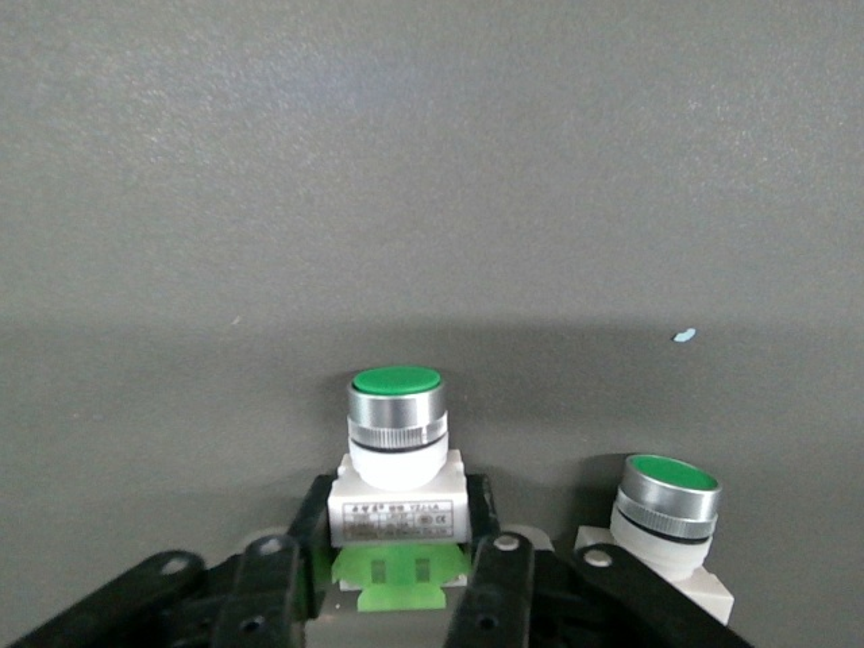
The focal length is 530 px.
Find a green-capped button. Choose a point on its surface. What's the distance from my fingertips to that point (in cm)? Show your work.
Where the fingertips would meet: pixel (403, 527), depth ≈ 16.4 cm
Green-capped button: pixel (385, 381), depth ≈ 14.4 cm
Forward = object depth - fingertip depth = 14.4 - 16.4 = -2.0 cm
Right of the fingertips ≈ -0.4 cm
Down from the fingertips ≈ -4.8 cm
Straight-line distance = sqrt(forward^2 + right^2 + down^2) = sqrt((-2.0)^2 + (-0.4)^2 + (-4.8)^2) = 5.2 cm
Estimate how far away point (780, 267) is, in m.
0.159
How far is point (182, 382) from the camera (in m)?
0.157
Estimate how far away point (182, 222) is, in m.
0.149
